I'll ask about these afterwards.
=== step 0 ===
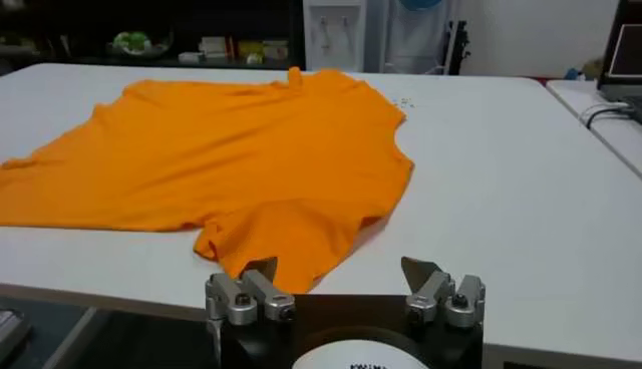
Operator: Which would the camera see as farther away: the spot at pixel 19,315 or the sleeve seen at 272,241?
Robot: spot at pixel 19,315
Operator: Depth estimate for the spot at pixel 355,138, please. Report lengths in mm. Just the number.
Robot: 501
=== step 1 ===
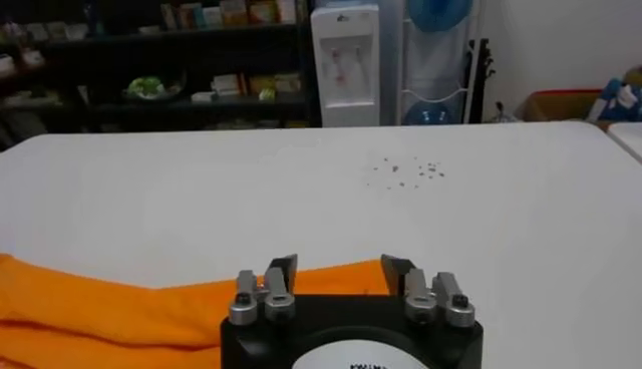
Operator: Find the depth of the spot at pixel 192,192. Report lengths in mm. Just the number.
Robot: 520
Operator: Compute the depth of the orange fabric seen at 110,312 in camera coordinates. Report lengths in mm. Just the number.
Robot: 343
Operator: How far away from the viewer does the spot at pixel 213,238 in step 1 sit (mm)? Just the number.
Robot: 426
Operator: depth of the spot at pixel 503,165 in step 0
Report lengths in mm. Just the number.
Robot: 439
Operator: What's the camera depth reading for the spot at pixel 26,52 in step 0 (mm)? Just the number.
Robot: 2061
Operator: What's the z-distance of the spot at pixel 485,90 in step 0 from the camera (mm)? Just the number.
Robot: 646
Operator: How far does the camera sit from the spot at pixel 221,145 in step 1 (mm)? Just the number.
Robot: 644
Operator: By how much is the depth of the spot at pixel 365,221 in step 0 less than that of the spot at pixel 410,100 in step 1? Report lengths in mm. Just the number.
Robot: 1433
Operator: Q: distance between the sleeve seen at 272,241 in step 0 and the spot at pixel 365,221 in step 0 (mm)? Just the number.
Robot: 99
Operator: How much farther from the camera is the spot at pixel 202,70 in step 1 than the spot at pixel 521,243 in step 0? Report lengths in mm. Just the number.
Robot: 1691
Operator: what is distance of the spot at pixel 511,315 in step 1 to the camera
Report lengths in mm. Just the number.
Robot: 296
